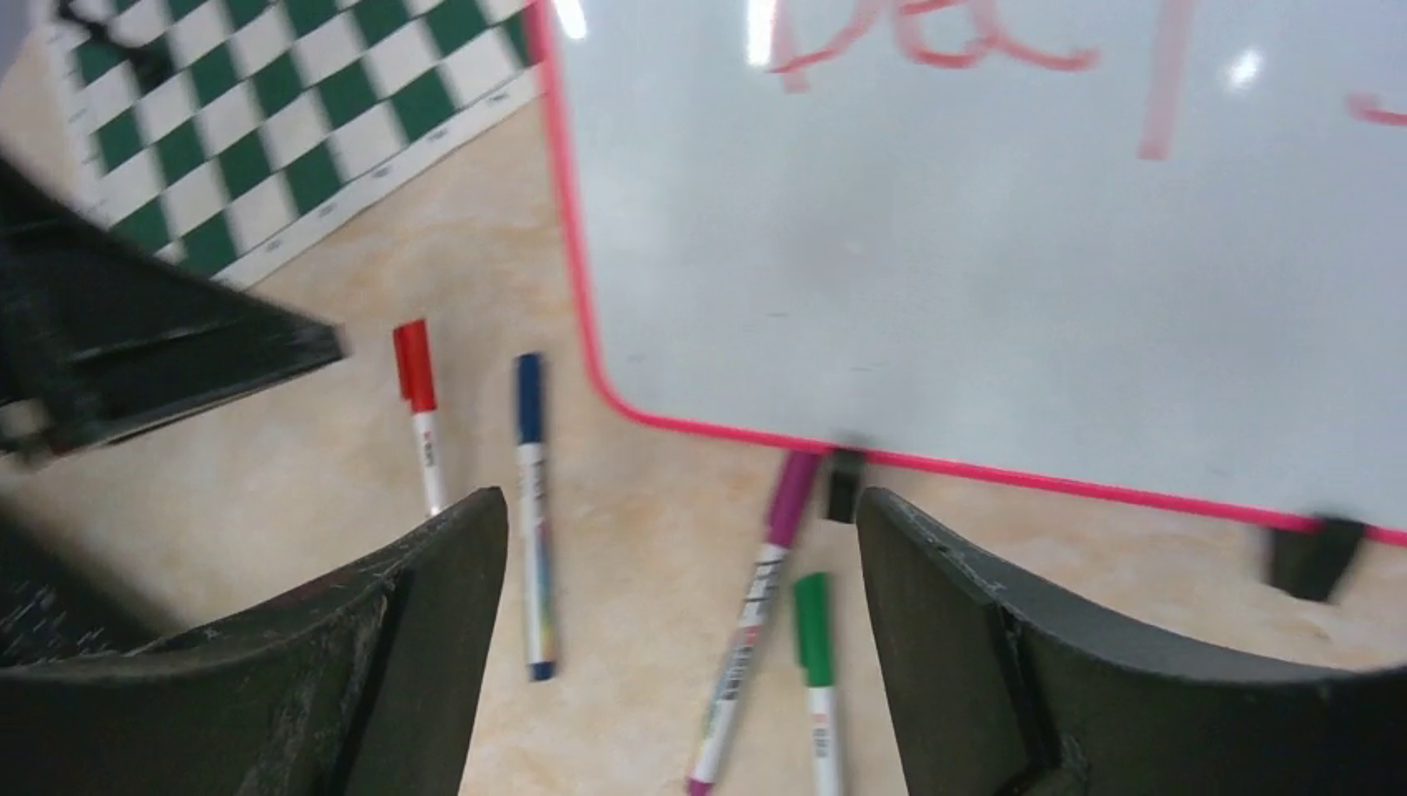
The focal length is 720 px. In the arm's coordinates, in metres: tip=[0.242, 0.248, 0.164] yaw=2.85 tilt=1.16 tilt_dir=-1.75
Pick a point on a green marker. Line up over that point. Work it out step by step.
Green marker: at (813, 639)
Where the gripper would land: (782, 551)
Gap right in the image ≈ 0.012 m
Gap up in the image ≈ -0.033 m
Image right, in the arm's axes = (cos(yaw), sin(yaw)) = (cos(2.85), sin(2.85)) = (-0.958, 0.287)
Image up, in the arm's axes = (-sin(yaw), cos(yaw)) = (-0.287, -0.958)
Move = gap right × image right + gap up × image up = 0.012 × (-0.958, 0.287) + (-0.033) × (-0.287, -0.958) = (-0.002, 0.035) m
Target = tip + move = (0.242, 0.248) + (-0.002, 0.035) = (0.240, 0.283) m
Length of the move = √((-0.002)² + 0.035²) = 0.035 m
Lined up to begin with (within 0.02 m)? 0.035 ≥ 0.02, so no
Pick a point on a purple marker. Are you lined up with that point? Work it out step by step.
Purple marker: at (764, 597)
Where the gripper would land: (782, 551)
Gap right in the image ≈ -0.007 m
Gap up in the image ≈ -0.018 m
Image right, in the arm's axes = (cos(yaw), sin(yaw)) = (cos(2.85), sin(2.85)) = (-0.958, 0.287)
Image up, in the arm's axes = (-sin(yaw), cos(yaw)) = (-0.287, -0.958)
Move = gap right × image right + gap up × image up = -0.007 × (-0.958, 0.287) + (-0.018) × (-0.287, -0.958) = (0.012, 0.015) m
Target = tip + move = (0.242, 0.248) + (0.012, 0.015) = (0.254, 0.263) m
Length of the move = √(0.012² + 0.015²) = 0.019 m
Lined up (within 0.02 m)? 0.019 < 0.02, so yes
